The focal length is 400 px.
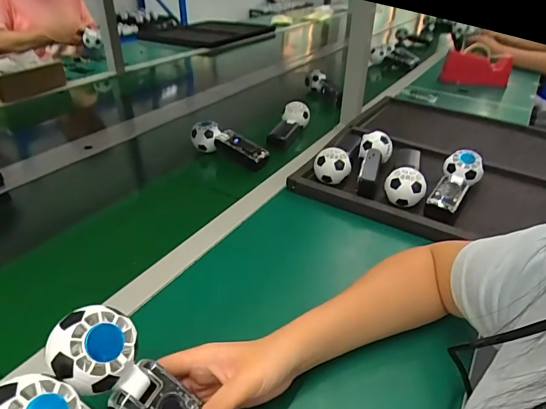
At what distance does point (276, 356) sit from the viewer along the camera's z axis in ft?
1.130

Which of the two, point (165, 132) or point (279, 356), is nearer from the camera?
point (279, 356)

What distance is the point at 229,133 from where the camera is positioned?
79.3cm

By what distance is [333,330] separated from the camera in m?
0.398

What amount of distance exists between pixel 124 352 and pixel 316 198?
439 millimetres

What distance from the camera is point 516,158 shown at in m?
0.802

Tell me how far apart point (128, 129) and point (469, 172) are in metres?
0.857

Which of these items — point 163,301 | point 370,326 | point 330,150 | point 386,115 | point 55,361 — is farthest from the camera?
point 386,115

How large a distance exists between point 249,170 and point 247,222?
191 millimetres

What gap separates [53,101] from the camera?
115.2cm

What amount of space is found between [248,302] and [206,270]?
0.254 ft

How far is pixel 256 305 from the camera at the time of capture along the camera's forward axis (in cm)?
55.1

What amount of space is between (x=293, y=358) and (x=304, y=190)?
36.7 cm

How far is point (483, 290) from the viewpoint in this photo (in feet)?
1.120

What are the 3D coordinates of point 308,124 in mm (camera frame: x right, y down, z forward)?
(87, -196, 974)

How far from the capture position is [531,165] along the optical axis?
78.1 cm

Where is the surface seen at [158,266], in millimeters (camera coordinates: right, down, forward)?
(-149, 81, 519)

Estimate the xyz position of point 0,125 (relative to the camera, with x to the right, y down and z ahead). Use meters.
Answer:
(-0.758, -0.221, 1.111)

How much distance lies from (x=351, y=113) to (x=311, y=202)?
0.368 m

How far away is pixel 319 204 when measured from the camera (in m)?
0.673

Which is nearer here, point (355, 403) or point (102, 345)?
point (102, 345)

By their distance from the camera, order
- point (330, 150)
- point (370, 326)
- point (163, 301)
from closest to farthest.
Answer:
point (370, 326)
point (163, 301)
point (330, 150)

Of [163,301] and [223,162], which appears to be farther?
[223,162]
